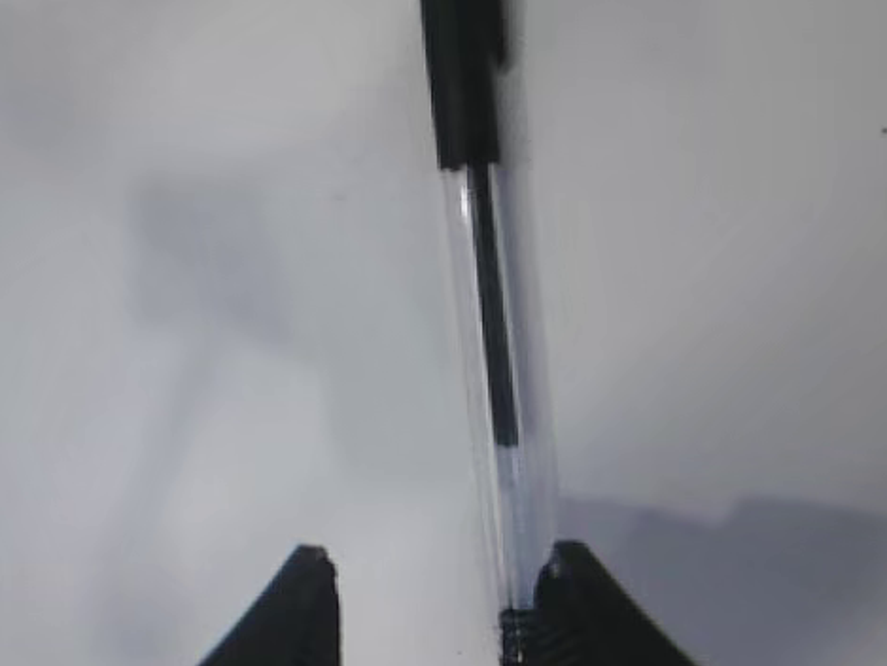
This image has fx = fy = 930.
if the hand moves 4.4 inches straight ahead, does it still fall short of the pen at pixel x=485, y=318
nope
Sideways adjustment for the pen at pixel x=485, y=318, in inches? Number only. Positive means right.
+0.4
